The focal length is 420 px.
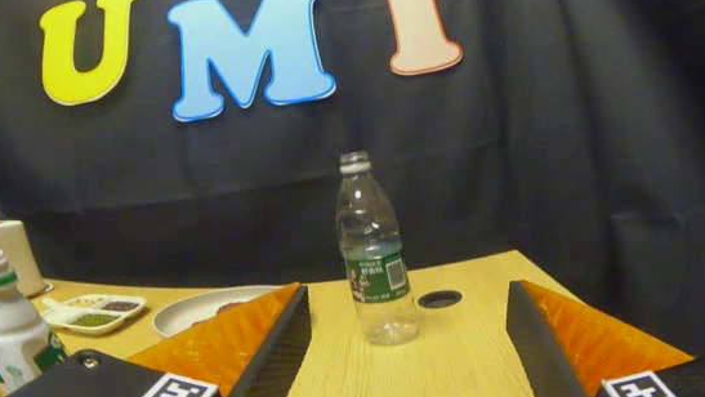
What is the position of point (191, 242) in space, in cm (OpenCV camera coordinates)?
(-35.9, 12.5, 89.6)

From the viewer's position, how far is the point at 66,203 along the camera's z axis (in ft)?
2.972

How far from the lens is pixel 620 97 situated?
2.001 ft

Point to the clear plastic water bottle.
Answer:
(375, 255)

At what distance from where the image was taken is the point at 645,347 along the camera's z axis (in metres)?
0.089

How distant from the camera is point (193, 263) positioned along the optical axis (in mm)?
900

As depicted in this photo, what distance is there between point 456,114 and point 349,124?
23.1 cm

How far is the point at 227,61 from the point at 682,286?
1024 mm

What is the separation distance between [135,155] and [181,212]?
184mm

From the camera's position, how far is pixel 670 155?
0.533 metres

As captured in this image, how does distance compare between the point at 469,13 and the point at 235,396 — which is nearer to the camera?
the point at 235,396

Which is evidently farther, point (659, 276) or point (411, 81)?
point (411, 81)

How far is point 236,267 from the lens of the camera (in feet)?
2.943

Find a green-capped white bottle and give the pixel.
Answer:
[0,320]

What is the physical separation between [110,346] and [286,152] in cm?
56.9

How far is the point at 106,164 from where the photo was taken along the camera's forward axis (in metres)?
0.891

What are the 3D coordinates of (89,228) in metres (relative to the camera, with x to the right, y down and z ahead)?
(-0.656, 0.120, 0.907)

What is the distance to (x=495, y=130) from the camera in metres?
0.865
